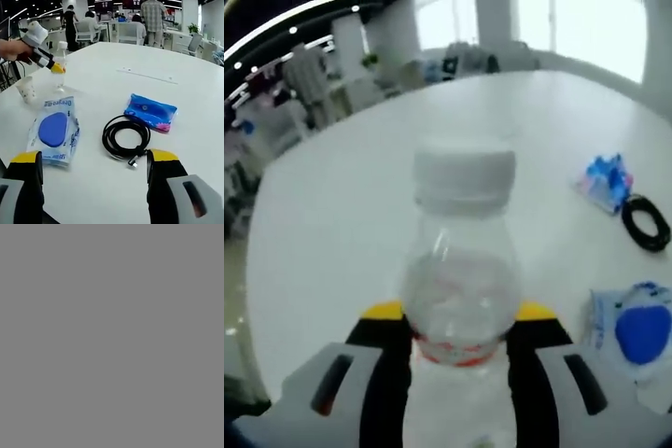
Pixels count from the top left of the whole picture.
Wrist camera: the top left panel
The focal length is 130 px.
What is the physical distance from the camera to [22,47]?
259 millimetres

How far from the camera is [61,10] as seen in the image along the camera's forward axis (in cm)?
402.4

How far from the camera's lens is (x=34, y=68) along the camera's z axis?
67.98 inches

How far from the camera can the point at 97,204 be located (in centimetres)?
16.9

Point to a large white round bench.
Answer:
(210, 113)

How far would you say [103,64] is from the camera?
1.995ft

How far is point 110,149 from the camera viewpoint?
0.246 metres

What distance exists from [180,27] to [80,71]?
18.636 feet

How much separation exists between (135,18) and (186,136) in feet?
8.637

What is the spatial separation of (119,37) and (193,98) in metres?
2.428

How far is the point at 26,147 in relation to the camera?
9.58 inches

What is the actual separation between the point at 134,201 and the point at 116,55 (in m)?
0.755

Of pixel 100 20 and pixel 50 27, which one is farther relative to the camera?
pixel 50 27

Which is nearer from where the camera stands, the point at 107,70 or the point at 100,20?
the point at 107,70

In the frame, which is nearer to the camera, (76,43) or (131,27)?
(131,27)

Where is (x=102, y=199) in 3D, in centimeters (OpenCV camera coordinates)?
(-1.0, 15.2, 17.6)

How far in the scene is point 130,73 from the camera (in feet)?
1.726

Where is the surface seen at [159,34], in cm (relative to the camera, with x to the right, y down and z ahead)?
(103.8, -152.0, 207.1)
